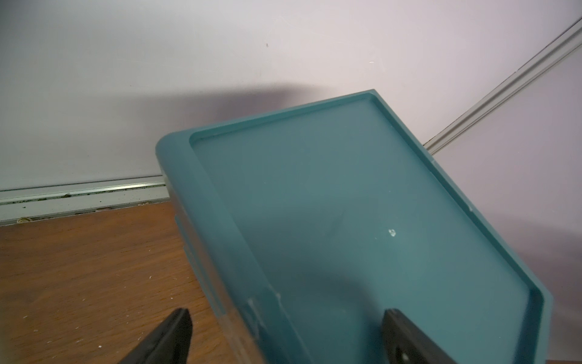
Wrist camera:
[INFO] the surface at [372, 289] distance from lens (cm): 10.2
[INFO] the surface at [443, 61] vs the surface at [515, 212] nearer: surface at [443, 61]
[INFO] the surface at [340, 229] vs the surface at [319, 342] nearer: surface at [319, 342]
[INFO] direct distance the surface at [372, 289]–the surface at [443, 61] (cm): 38.6
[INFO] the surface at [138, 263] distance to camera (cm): 25.8
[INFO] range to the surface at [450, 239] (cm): 14.3
